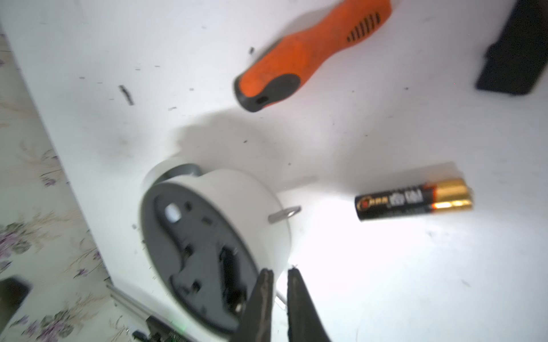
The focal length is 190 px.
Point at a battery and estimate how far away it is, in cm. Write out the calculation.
Pixel: (414, 201)
Opposite edges: (411, 186), (414, 214)
Span in the image = √((414 - 411)² + (214 - 186)²) = 28 px
True span ≈ 1.3 cm
Depth = focal length × true span / span in the image = 190 × 1.3 / 28 = 8.8 cm
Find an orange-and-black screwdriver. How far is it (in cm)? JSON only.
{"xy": [308, 53], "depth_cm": 8.8}
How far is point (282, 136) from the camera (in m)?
0.128
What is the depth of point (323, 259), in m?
0.141
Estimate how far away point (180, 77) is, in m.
0.157
